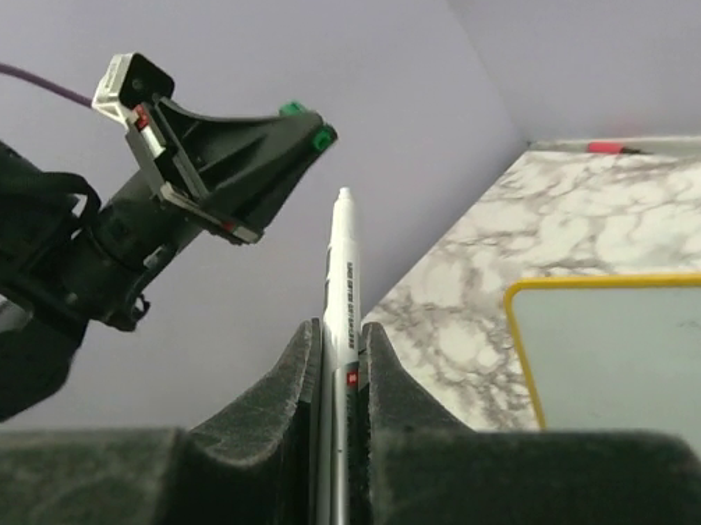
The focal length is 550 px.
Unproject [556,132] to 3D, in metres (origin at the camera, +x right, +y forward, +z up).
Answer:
(0.337, 0.877, 0.211)

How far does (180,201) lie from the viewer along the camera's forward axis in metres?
0.314

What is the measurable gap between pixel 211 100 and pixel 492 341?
1.516 feet

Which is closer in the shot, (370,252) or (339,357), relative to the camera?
(339,357)

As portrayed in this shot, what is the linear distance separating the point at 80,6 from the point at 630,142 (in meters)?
0.718

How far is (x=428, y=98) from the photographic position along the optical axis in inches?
33.47

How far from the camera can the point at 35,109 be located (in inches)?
24.58

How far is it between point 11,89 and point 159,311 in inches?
12.05

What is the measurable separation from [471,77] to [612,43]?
0.813ft

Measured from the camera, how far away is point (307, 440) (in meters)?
0.092

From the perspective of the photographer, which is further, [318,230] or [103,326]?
[318,230]

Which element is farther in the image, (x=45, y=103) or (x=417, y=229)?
(x=417, y=229)

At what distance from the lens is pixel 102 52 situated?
25.28 inches

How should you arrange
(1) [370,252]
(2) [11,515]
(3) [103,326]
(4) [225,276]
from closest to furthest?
(2) [11,515], (3) [103,326], (4) [225,276], (1) [370,252]

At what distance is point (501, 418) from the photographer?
536 mm

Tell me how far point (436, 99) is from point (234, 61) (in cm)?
32.1

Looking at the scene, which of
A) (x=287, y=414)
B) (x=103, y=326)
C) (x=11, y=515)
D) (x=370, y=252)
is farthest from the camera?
(x=370, y=252)

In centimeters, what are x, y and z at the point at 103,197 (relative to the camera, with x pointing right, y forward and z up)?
(-29.9, 67.1, 7.9)

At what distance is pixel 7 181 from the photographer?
329 mm

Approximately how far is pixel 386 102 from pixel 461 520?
830 millimetres

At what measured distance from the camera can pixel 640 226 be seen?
2.005ft

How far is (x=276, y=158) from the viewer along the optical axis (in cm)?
32.1

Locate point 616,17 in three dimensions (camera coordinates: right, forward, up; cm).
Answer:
(32.0, 63.9, 29.5)
